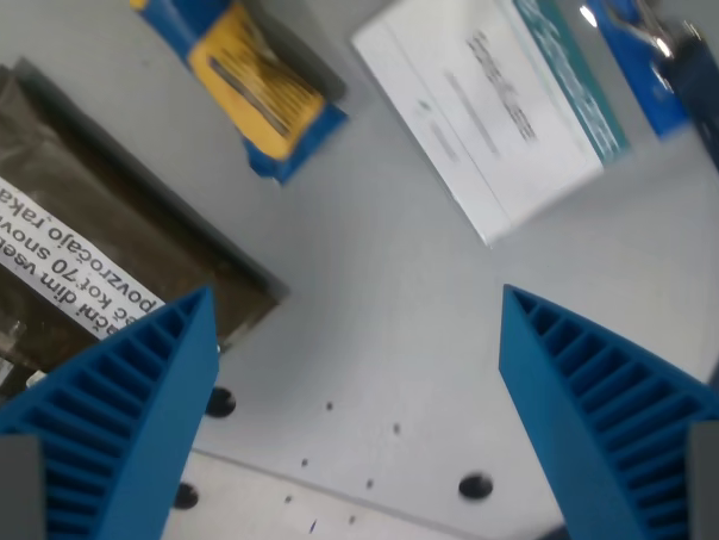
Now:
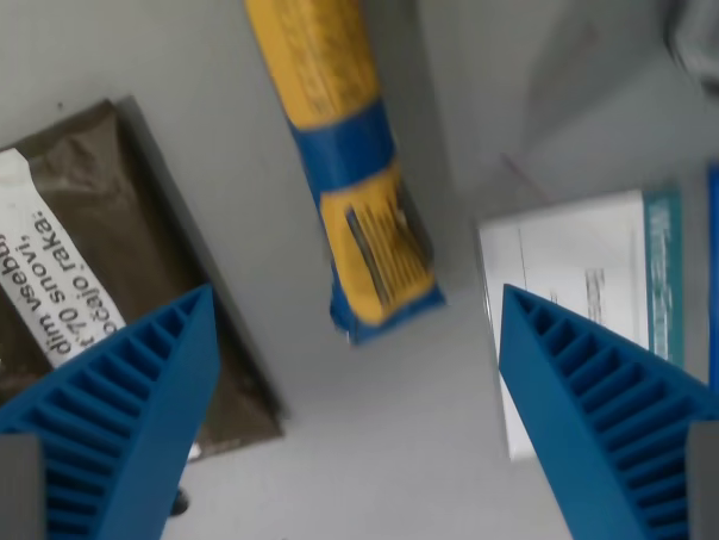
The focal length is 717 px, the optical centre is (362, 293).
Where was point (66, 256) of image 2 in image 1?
[33, 215]
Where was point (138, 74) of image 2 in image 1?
[17, 35]
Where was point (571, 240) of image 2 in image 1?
[438, 14]
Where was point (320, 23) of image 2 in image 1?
out of view
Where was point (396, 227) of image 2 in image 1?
[261, 60]
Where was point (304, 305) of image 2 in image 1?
[241, 179]
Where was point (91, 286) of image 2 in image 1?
[64, 233]
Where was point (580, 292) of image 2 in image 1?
[469, 60]
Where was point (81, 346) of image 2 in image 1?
[82, 290]
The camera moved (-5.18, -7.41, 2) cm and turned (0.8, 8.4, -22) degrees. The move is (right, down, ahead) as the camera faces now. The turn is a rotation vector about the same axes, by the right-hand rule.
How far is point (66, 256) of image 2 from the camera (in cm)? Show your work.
Same point in image 1: (33, 215)
Lens distortion: small
With the camera's turn undone = (33, 215) rotated by (-0.8, -8.4, 22) degrees = (-43, 72)
Parallax in y = 72 − 256 = -184 px
Pixels from centre = 72 − 293 = -221 px
Depth = (focal length × move down − pixels from centre × move ahead) / parallax = (717 × (-7.41) − (-221) × 2) / (-184) = (-5312.97 − (-442)) / (-184) = -4870.97 / (-184) = 26.5 cm
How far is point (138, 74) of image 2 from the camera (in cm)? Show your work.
Same point in image 1: (17, 35)
Lens distortion: small
With the camera's turn undone = (17, 35) rotated by (-0.8, -8.4, 22) degrees = (16, -111)
Parallax in y = -111 − 74 = -185 px
Pixels from centre = -111 − 293 = -404 px
Depth = (focal length × move down − pixels from centre × move ahead) / parallax = (717 × (-7.41) − (-404) × 2) / (-185) = (-5312.97 − (-808)) / (-185) = -4504.97 / (-185) = 24.4 cm
